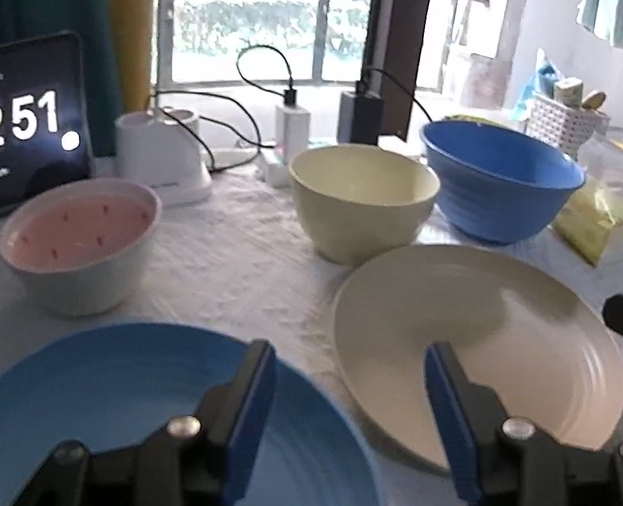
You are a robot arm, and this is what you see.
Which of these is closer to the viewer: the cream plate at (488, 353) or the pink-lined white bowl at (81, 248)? the cream plate
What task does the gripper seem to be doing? It seems to be about to handle or sort the bowls and plates.
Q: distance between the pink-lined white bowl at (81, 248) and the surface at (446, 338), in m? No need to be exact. approx. 0.28 meters
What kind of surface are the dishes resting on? They are on a table covered with a white, textured cloth near a window.
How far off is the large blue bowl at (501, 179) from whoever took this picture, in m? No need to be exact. approx. 0.28 meters
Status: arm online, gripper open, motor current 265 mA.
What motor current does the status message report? 265 mA
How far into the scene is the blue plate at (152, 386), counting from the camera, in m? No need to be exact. approx. 0.20 meters
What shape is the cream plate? Round and shallow
